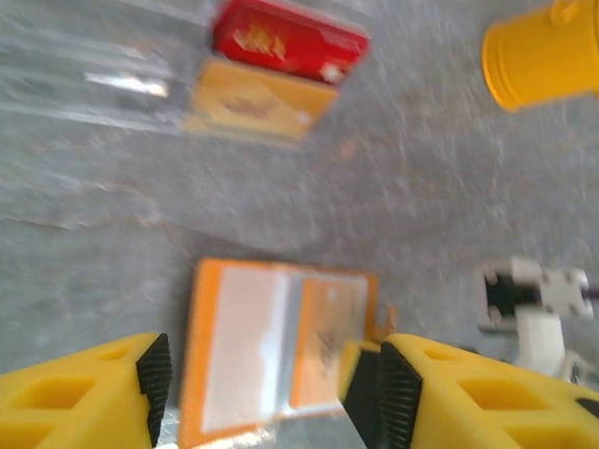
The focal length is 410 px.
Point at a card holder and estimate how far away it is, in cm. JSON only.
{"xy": [255, 351], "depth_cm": 25.9}
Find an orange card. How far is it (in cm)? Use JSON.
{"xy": [255, 108], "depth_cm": 24.4}
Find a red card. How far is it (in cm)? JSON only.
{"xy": [290, 37], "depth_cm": 21.7}
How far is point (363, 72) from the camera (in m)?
0.328
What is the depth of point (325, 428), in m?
0.297
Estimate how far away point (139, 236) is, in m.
0.236
